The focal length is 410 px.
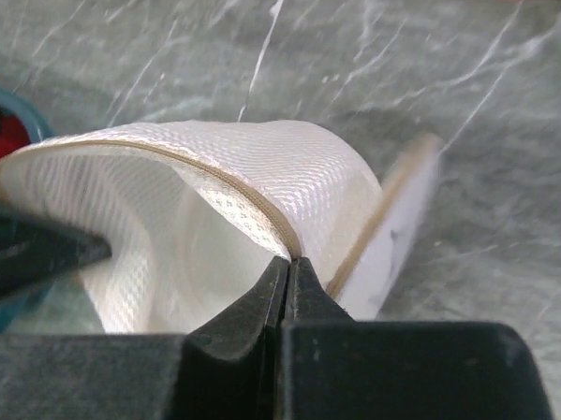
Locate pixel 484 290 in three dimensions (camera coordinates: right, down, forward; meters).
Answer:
(0.164, 0.065, 0.314)

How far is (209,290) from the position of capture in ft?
0.931

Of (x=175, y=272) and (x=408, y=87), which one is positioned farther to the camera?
(x=408, y=87)

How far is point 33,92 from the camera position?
482mm

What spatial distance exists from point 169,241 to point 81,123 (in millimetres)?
266

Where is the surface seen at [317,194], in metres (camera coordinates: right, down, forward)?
(0.017, -0.007, 0.186)

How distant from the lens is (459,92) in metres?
0.336

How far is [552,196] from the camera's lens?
1.004ft

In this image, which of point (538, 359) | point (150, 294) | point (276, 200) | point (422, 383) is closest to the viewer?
point (422, 383)

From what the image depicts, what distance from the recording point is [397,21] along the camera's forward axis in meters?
0.359

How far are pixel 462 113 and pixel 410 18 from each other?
10.0 cm

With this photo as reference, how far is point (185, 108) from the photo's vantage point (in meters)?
0.417

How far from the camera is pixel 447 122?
337 mm

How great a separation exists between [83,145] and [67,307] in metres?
0.307

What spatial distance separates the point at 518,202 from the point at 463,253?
0.060 m

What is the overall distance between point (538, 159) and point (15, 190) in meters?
0.360

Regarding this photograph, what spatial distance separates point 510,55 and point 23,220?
1.206 ft

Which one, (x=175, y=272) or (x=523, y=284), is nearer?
(x=175, y=272)

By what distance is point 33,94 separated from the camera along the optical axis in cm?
48.1

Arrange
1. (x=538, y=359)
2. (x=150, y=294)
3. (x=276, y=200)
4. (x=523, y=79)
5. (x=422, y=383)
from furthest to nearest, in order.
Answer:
1. (x=523, y=79)
2. (x=538, y=359)
3. (x=150, y=294)
4. (x=276, y=200)
5. (x=422, y=383)

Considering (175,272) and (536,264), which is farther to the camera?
(536,264)

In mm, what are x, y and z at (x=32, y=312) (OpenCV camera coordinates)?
(-265, 110, 449)

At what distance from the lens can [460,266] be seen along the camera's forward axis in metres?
0.322
